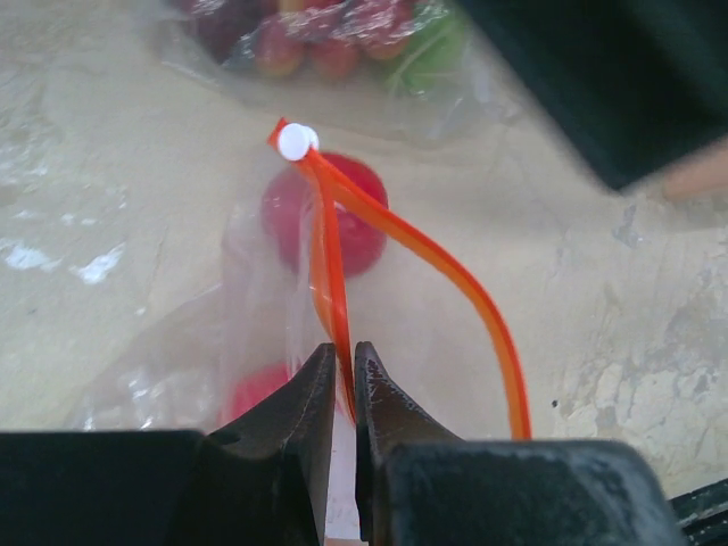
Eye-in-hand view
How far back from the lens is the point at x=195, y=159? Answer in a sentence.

Measured from the camera, the point at x=195, y=159 is 280 mm away.

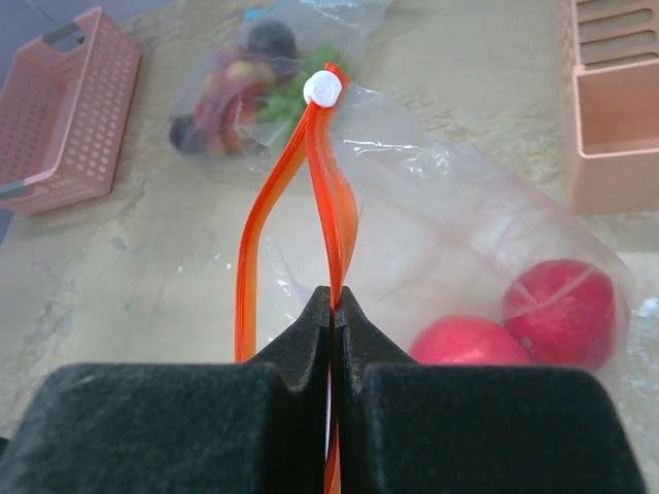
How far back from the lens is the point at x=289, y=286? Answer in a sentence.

Measured from the camera, the point at x=289, y=286 is 403 mm away.

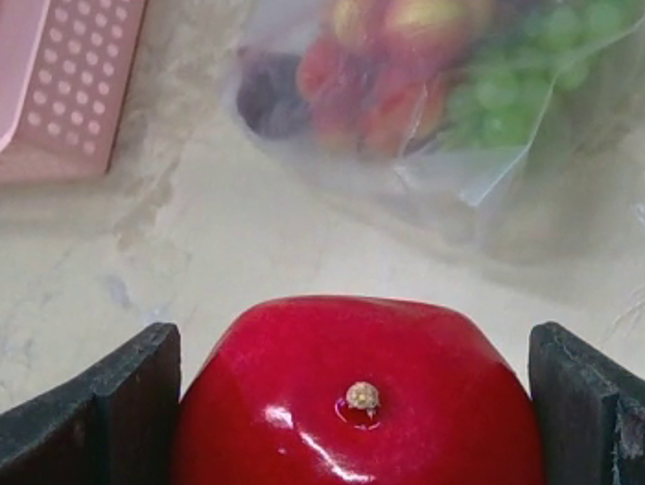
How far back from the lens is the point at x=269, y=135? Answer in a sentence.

Measured from the camera, the point at x=269, y=135 is 409 mm away.

